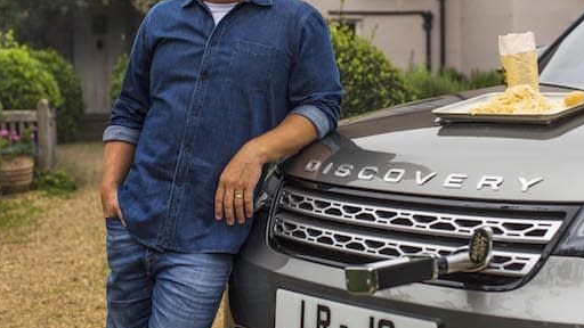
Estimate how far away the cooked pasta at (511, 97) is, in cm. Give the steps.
Edge pixels: (470, 108), (554, 107)
Actual size ≈ 23.7 cm
Apparent size = √((554 - 470)² + (108 - 107)²) = 84 px
Focal length ≈ 850 px
Distance from the camera = focal length × actual size / apparent size = 850 × 23.7 / 84 = 239.8 cm
